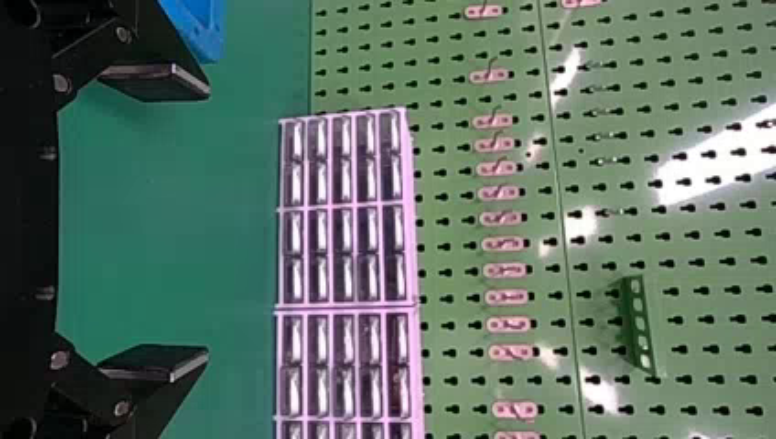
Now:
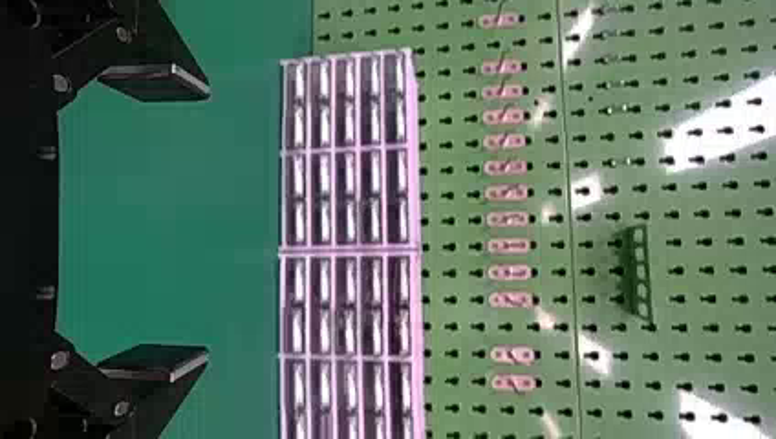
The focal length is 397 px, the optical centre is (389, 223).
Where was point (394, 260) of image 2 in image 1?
[392, 317]
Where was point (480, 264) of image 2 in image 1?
[478, 316]
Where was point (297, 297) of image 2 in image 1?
[294, 356]
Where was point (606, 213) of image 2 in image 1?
[602, 262]
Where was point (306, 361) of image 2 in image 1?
[303, 423]
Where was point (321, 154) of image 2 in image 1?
[318, 211]
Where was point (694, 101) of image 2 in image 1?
[681, 152]
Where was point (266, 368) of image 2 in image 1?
[262, 433]
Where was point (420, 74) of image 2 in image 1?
[414, 128]
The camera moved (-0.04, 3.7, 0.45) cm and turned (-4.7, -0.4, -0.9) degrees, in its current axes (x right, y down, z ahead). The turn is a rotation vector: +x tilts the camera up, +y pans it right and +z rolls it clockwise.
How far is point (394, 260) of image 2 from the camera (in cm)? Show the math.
Same point in image 1: (392, 317)
Lens distortion: small
Without the rotation = (392, 317) rotated by (4.7, 0.4, 0.9) degrees = (394, 283)
Parallax in y = 283 - 260 = 23 px
Pixels from centre = 283 - 223 = 60 px
Depth = (focal length · move down - pixels from centre · move ahead) / parallax = (397 · 3.7 - 60 · 0.45) / 23 = (1468.9 - 27) / 23 = 1441.9 / 23 = 62.7 cm
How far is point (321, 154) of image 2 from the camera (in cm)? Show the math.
Same point in image 1: (318, 211)
Lens distortion: small
Without the rotation = (318, 211) rotated by (4.7, 0.4, 0.9) degrees = (321, 177)
Parallax in y = 177 - 154 = 23 px
Pixels from centre = 177 - 223 = -46 px
Depth = (focal length · move down - pixels from centre · move ahead) / parallax = (397 · 3.7 - (-46) · 0.45) / 23 = (1468.9 - (-20.7)) / 23 = 1489.6 / 23 = 64.8 cm
